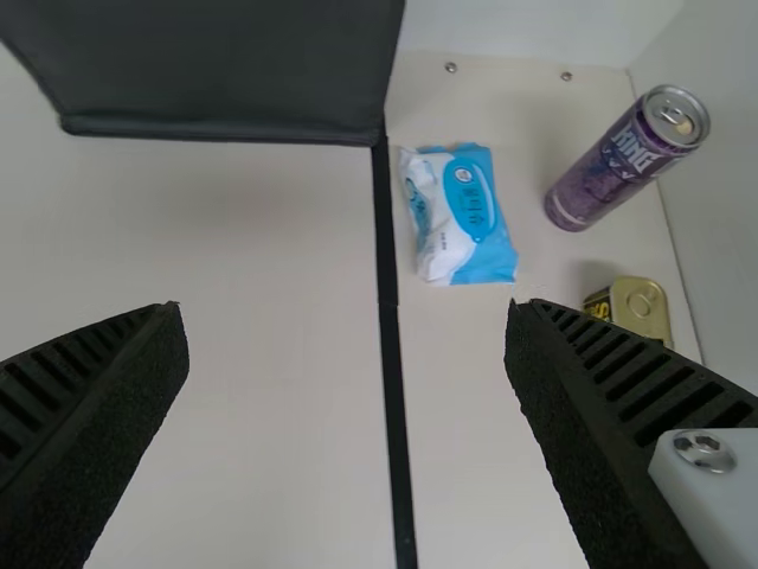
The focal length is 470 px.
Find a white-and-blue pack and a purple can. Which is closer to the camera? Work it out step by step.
White-and-blue pack: pixel (464, 248), depth: about 39.5 cm
Purple can: pixel (667, 123), depth: about 33.7 cm
Depths: 33.7 < 39.5
Closer to the camera: purple can
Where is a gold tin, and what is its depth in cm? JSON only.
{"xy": [635, 305], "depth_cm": 40.6}
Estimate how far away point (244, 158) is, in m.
0.448
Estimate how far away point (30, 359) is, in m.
0.085
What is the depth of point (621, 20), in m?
0.502
